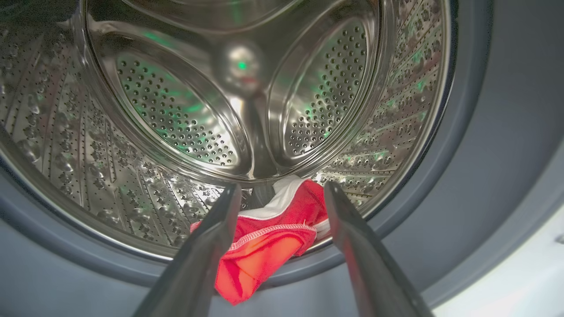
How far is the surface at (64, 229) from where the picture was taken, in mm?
Roughly 173 mm from the viewpoint.
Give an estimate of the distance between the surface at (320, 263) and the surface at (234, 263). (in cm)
roughly 8.2 cm
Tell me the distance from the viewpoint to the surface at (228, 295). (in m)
Depth: 0.171 m.
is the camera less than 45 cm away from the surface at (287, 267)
yes
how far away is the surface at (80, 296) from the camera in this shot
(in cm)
I'd say 15.3 cm.
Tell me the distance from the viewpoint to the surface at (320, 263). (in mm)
Its depth is about 204 mm.
